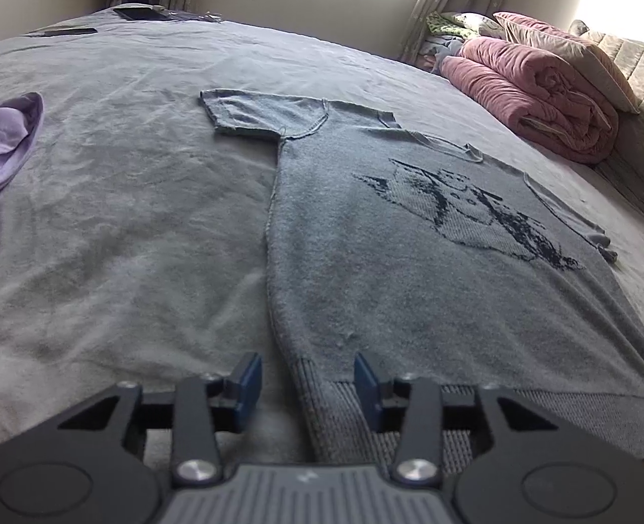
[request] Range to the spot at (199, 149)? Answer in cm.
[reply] about 31.7 cm
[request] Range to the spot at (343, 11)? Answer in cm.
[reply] about 212.5 cm
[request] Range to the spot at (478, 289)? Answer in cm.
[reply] about 27.2 cm
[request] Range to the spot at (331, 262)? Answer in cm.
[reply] about 24.8 cm
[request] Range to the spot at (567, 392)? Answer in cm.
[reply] about 20.8 cm
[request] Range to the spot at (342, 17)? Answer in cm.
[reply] about 215.1 cm
